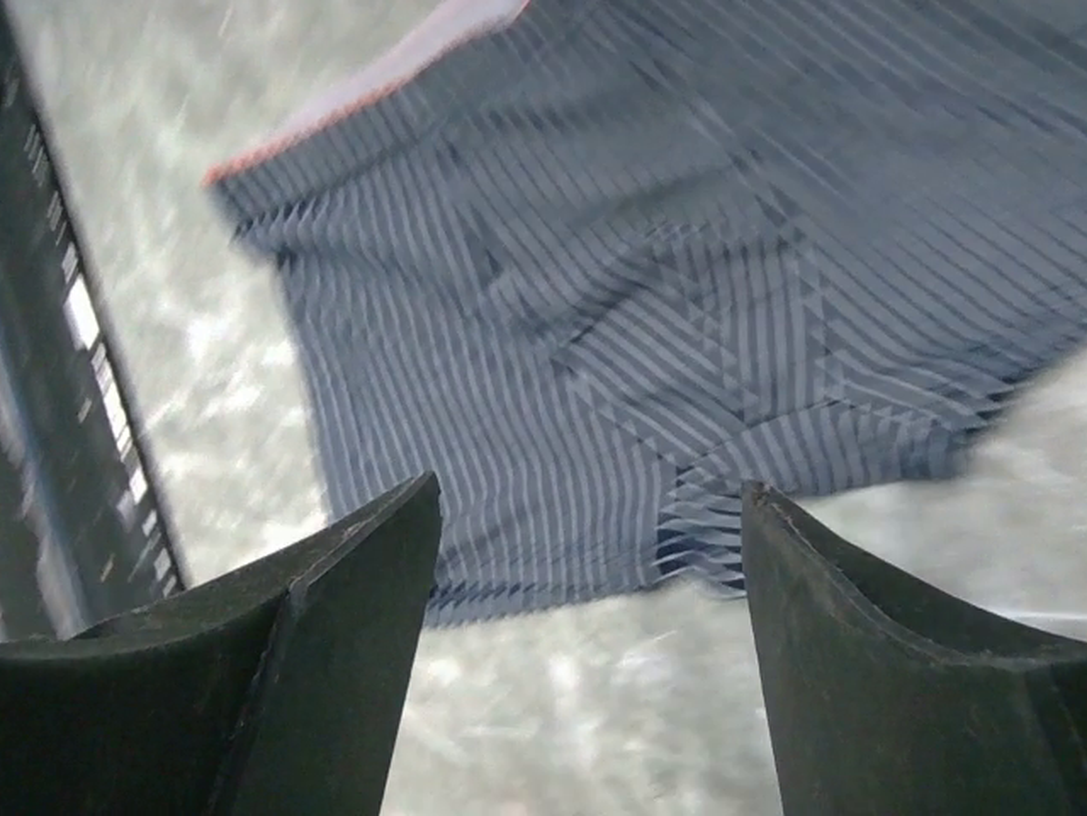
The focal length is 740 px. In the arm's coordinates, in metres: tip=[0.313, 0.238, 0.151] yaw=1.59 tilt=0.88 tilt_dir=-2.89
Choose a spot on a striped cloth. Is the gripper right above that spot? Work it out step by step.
Striped cloth: pixel (692, 250)
Going straight down, the gripper lands at: (700, 445)
Gap right in the image ≈ -0.003 m
Gap up in the image ≈ 0.074 m
Image right, in the arm's axes = (cos(yaw), sin(yaw)) = (cos(1.59), sin(1.59)) = (-0.019, 1.000)
Image up, in the arm's axes = (-sin(yaw), cos(yaw)) = (-1.000, -0.019)
Move = gap right · image right + gap up · image up = -0.003 · (-0.019, 1.000) + 0.074 · (-1.000, -0.019) = (-0.074, -0.004) m
New position = tip + move = (0.313, 0.238) + (-0.074, -0.004) = (0.239, 0.234) m
Distance to move = √((-0.074)² + (-0.004)²) = 0.074 m
Lined up (within 0.02 m)? 0.074 ≥ 0.02, so no
